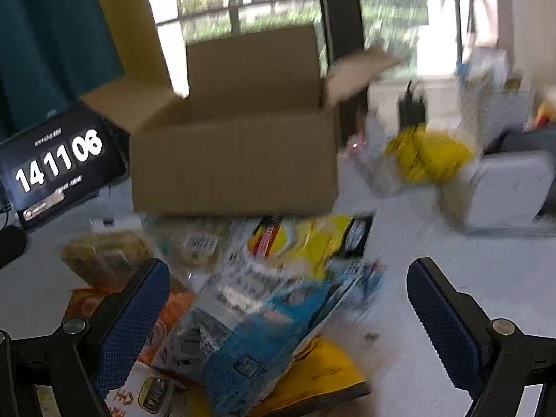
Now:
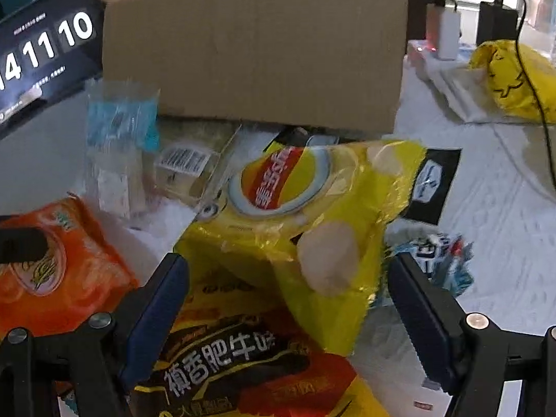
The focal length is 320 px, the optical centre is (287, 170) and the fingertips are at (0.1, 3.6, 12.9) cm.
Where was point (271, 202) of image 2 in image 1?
[265, 255]
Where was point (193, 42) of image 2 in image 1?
[199, 166]
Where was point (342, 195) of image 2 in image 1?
[302, 245]
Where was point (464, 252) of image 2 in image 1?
[380, 268]
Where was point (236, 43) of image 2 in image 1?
[227, 165]
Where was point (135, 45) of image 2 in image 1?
[156, 167]
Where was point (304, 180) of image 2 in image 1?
[282, 242]
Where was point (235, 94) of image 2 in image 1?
[230, 199]
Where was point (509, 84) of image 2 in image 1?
[410, 162]
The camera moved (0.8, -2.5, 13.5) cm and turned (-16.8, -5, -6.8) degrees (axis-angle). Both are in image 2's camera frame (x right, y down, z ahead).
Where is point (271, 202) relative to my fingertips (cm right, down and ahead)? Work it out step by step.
Same point in image 1: (265, 255)
Lens distortion: too large to triangulate
Depth by eye ~ 14.7 cm
Right of the camera = (x - centre x) * depth / focal length = (271 - 287) * 14.7 / 320 = -0.7 cm
Down from the camera = (y - centre y) * depth / focal length = (202 - 170) * 14.7 / 320 = 1.5 cm
Offset = (right, down, depth) - fingertips = (-0.7, 1.5, 14.7) - (0.1, 3.6, 12.9) = (-0.8, -2.1, 1.8) cm
Is that point where the fingertips would close? no
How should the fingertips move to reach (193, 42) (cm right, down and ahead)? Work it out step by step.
Same point in image 1: (199, 166)
Lens distortion: too large to triangulate
Depth by eye ~ 23.2 cm
Right of the camera ~ -7.5 cm
Down from the camera ~ -10.2 cm
Offset = (right, down, depth) - fingertips = (-7.5, -10.2, 23.2) - (0.1, 3.6, 12.9) = (-7.6, -13.8, 10.3) cm
Is that point where the fingertips would close? no
